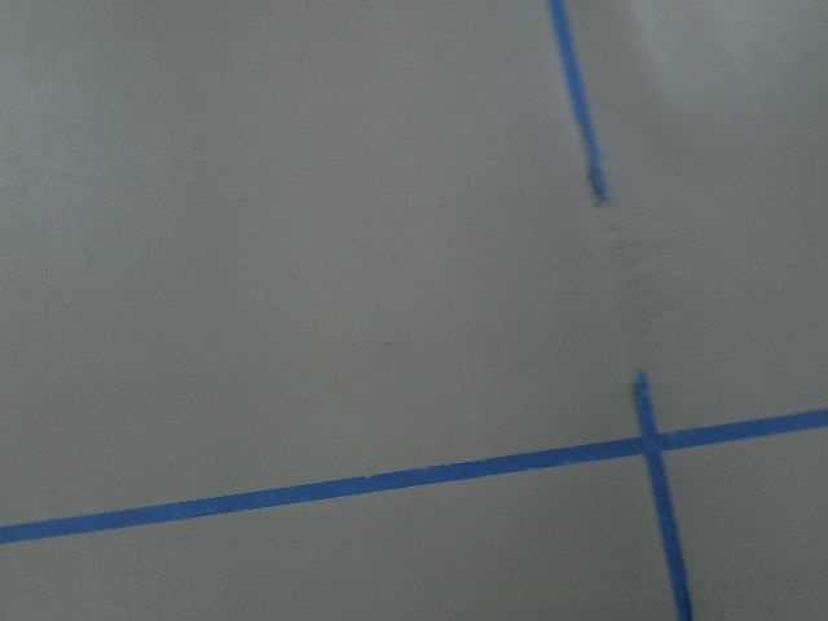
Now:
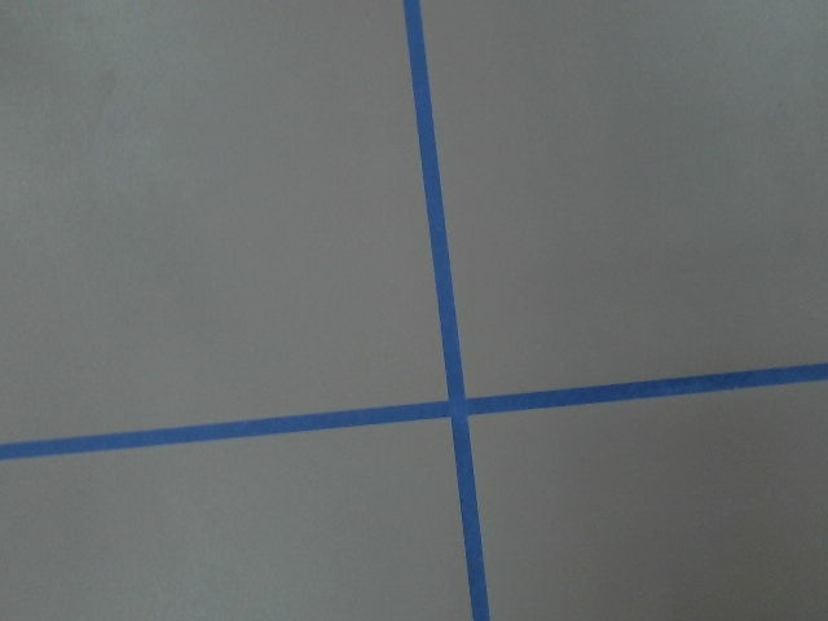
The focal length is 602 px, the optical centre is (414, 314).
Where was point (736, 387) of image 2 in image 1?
[250, 507]
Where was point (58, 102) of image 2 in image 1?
out of view
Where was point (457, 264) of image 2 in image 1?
out of view
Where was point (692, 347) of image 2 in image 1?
[210, 469]
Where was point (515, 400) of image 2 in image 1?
[46, 526]
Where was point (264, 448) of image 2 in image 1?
out of view
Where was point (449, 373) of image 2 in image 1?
out of view
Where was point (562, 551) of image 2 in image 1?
out of view
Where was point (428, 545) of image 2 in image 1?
out of view
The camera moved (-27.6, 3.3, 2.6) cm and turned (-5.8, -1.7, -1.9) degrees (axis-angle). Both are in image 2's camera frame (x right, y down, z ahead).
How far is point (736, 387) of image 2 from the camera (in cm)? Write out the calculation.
Same point in image 1: (250, 507)
Lens distortion: small
With the camera's turn undone = (250, 507) rotated by (5.8, 1.7, 1.9) degrees = (268, 436)
Disparity in x = 268 − 736 = -468 px
Pixels from centre = 268 − 414 = -146 px
Depth = (focal length × move right − pixels from centre × move ahead) / disparity = (602 × (-27.6) − (-146) × 2.6) / (-468) = (-16615.2 − (-379.6)) / (-468) = -16235.6 / (-468) = 34.7 cm
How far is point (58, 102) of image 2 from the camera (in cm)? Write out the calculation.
Same point in image 1: out of view, so can't triangulate
Depth ≈ 38.0 cm
